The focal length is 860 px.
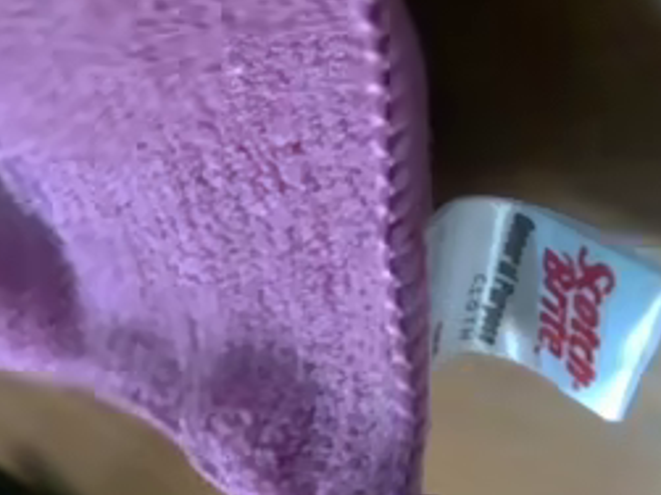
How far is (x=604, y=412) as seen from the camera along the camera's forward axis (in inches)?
4.80

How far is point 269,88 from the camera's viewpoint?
0.110 meters

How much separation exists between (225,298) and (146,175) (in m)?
0.024

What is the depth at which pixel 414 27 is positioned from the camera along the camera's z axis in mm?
100

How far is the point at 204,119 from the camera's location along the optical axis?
0.122 m

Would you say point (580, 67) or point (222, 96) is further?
point (222, 96)

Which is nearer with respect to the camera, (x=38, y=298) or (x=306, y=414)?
(x=306, y=414)

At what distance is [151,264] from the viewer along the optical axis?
6.14 inches

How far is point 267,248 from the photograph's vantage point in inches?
5.05

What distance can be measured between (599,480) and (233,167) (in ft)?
0.256

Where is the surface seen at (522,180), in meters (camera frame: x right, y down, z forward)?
(0.024, -0.008, 0.105)

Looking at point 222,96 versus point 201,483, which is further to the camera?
point 201,483

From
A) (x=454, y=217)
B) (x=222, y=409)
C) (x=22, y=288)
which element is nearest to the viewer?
(x=454, y=217)

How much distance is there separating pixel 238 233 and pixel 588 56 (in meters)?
0.062

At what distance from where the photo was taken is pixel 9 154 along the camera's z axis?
0.170 meters

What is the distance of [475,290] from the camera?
0.391 ft

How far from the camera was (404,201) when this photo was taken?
10.0cm

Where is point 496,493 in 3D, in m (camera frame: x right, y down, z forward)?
(0.032, 0.047, 0.162)

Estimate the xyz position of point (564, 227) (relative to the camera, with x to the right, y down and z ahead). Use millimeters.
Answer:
(29, -2, 104)

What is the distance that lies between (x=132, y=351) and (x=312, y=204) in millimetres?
76

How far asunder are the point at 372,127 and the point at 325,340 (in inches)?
1.53

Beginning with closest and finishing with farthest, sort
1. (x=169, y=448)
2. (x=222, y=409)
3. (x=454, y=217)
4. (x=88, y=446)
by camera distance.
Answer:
(x=454, y=217) < (x=222, y=409) < (x=169, y=448) < (x=88, y=446)
